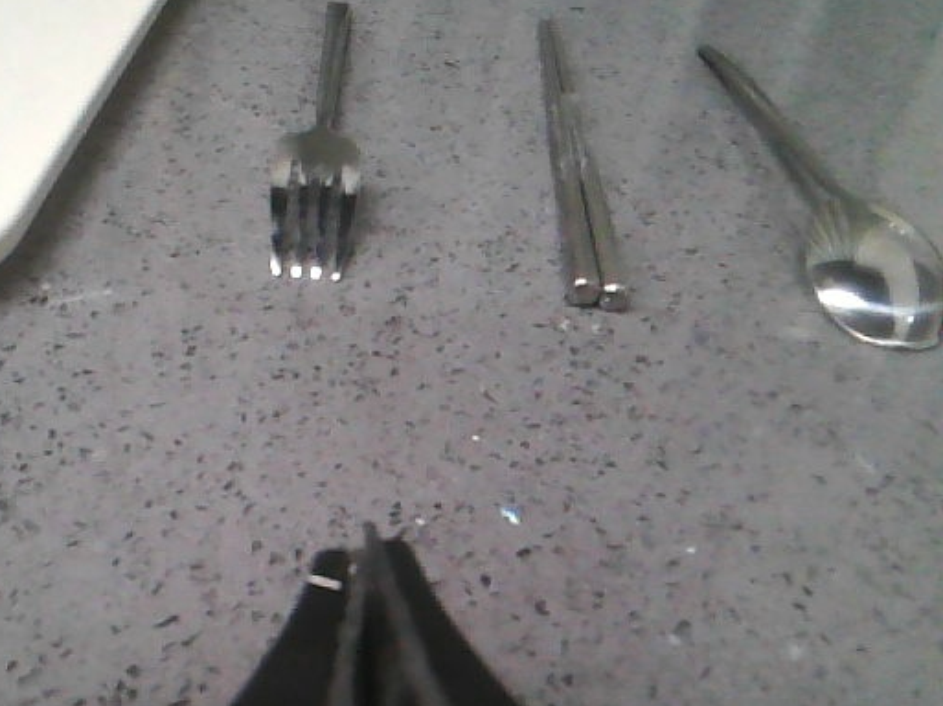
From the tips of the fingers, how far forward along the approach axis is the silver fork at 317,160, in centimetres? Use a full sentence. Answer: Depth-wise, along the approach, the silver fork at 317,160 lies in front of the fingers by 13.8 centimetres.
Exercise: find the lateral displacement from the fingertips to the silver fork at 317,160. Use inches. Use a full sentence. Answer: The left-right offset of the silver fork at 317,160 with respect to the end effector is 0.5 inches left.
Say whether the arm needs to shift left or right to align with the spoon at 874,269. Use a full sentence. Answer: To center on the spoon at 874,269, the arm must translate right.
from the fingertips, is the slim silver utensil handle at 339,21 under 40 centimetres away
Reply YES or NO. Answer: YES.
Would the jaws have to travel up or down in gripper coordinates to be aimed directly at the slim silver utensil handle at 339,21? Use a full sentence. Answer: In the end effector's frame, pointing straight at the slim silver utensil handle at 339,21 requires the gripper to move up.
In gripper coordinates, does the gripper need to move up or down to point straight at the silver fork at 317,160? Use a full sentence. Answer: In the gripper's own frame, pointing straight at the silver fork at 317,160 requires the gripper to move up.
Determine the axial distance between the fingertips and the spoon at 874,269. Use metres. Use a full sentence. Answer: Along where the gripper points, the separation between its tips and the spoon at 874,269 is 0.137 metres.
